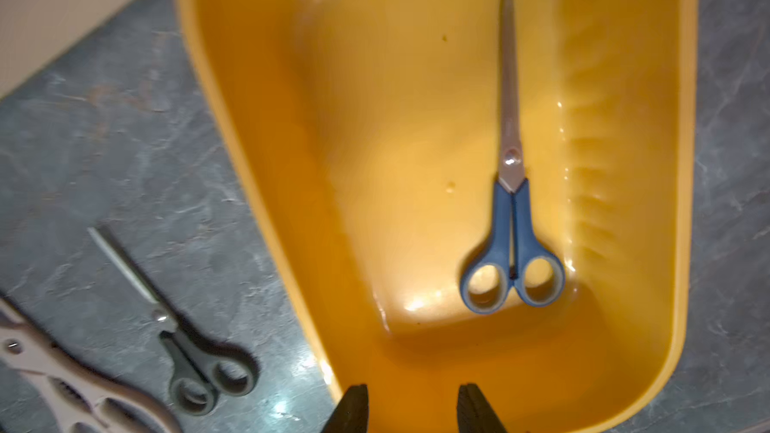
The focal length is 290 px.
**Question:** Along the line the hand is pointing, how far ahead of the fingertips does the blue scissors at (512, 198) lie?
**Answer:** 10.5 cm

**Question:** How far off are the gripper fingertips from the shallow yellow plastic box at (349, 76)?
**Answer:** 15.1 cm

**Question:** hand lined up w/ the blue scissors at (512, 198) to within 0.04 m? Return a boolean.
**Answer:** False

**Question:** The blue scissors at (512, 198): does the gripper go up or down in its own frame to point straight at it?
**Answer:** Up

